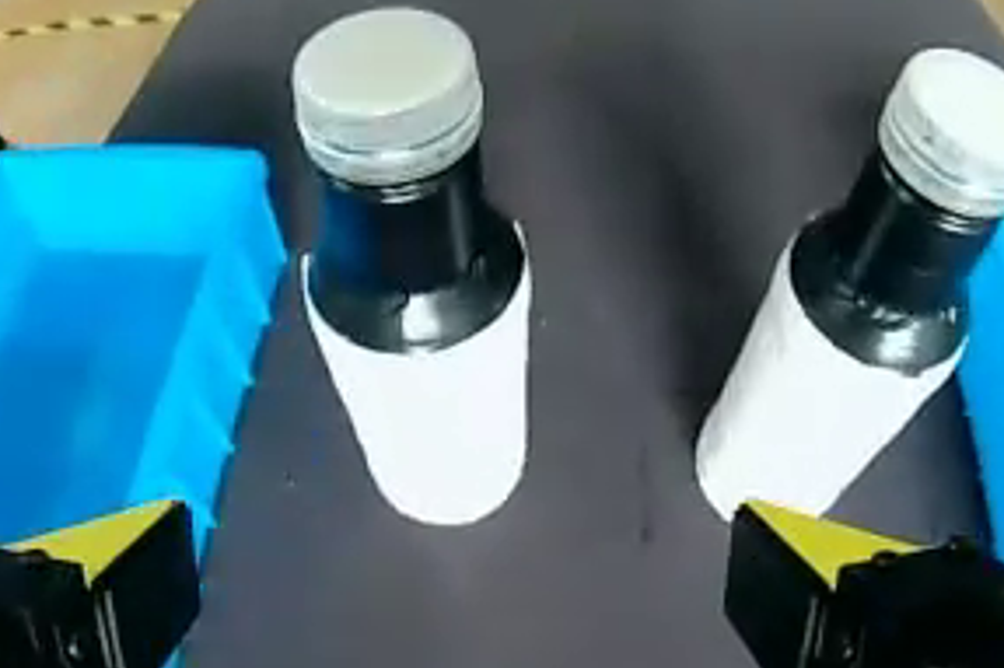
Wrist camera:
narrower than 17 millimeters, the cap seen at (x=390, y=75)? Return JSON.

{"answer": false}

